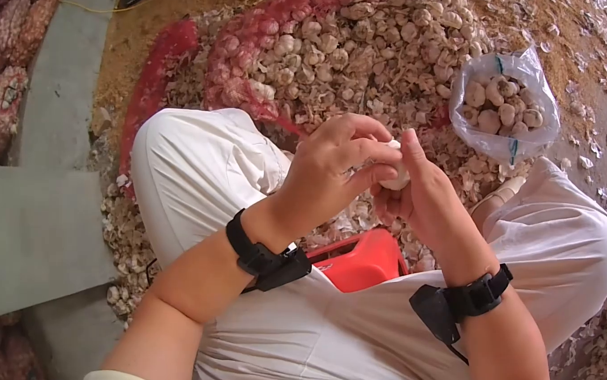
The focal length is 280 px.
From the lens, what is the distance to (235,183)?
430 mm

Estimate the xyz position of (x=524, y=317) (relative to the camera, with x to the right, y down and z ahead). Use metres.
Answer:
(0.216, 0.126, 0.186)

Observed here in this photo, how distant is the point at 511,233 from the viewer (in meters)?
0.30

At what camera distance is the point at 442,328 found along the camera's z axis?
23.2 centimetres

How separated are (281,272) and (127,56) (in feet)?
4.37

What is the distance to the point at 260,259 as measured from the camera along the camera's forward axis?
280 mm

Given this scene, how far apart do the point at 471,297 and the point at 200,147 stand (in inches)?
15.86

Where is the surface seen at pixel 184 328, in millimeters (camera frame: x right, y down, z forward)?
(-146, 156, 272)

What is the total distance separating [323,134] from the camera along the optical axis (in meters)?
0.25

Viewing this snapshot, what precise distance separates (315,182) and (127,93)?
1.21 meters

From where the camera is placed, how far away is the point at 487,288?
20.7 centimetres

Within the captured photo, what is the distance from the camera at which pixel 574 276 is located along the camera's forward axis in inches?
7.41

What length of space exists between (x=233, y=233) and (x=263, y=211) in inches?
1.65

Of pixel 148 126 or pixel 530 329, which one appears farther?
pixel 148 126

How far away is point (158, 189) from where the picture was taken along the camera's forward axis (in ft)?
1.16

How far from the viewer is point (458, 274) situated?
0.23 meters

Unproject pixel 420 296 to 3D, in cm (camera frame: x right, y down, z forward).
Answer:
(11.7, 10.8, 24.6)

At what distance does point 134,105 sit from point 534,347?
1308 mm

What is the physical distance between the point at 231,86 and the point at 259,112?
10.6cm
